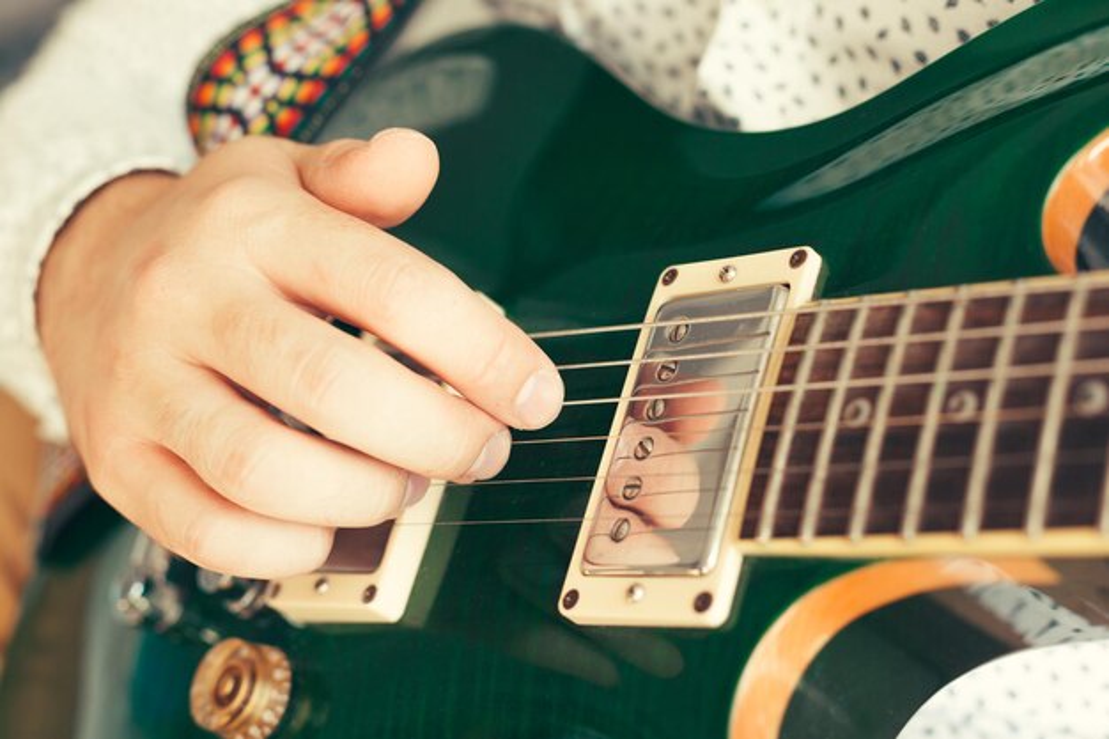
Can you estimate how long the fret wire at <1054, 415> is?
5.6 centimetres
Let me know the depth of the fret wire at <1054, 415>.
37.3 centimetres
